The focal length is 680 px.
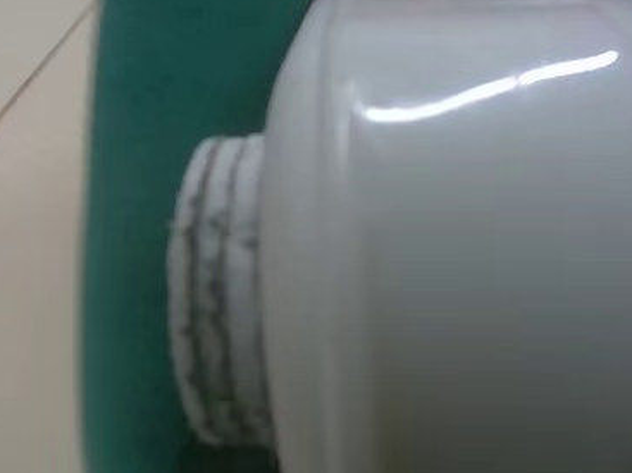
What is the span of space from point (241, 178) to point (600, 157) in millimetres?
30

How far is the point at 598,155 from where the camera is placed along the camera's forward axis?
53mm

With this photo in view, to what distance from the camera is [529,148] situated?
0.05 metres

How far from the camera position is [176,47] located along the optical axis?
0.08 meters

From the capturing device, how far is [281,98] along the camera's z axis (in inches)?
2.43

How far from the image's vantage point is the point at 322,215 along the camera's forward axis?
5.4 centimetres

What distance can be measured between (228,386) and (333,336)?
13 mm

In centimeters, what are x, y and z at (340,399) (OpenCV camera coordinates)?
(0.2, 1.3, 5.2)

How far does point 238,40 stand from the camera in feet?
0.25

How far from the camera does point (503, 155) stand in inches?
2.13

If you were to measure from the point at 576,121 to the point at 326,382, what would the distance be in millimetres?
29

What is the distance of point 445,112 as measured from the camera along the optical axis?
56mm

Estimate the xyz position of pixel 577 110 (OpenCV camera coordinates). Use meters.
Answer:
(0.022, -0.010, 0.056)

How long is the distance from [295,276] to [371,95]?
0.02 meters
